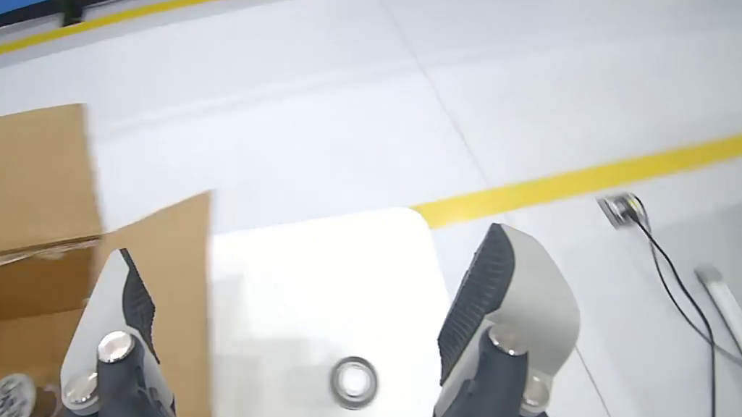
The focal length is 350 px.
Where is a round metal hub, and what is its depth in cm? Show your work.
Position in the image: (354, 379)
Edges: (330, 383), (377, 383)
Span in pixels = 377 - 330 = 47 px
Real span ≈ 5.1 cm
Depth = focal length * real span / span in pixels = 350 * 5.1 / 47 = 38.0 cm
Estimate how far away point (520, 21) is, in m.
1.600
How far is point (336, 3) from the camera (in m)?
1.733
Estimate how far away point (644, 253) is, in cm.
103.5
